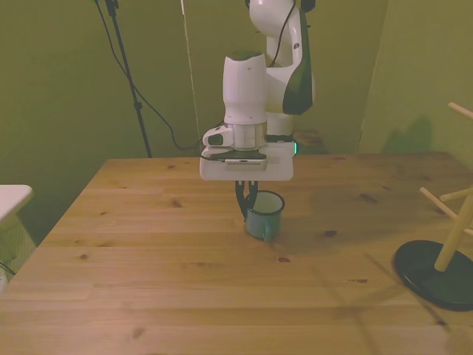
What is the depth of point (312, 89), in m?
0.584
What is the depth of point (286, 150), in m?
0.587
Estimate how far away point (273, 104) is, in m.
0.605
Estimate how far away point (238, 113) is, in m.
0.547
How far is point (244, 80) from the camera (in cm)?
52.1
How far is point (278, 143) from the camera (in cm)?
59.7
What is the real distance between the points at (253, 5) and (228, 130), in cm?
33.5
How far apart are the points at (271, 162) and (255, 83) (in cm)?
16.3
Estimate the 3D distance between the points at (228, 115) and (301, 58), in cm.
20.5
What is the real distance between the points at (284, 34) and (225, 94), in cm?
25.2
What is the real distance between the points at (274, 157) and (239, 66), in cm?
19.1
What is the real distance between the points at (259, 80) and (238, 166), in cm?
17.9
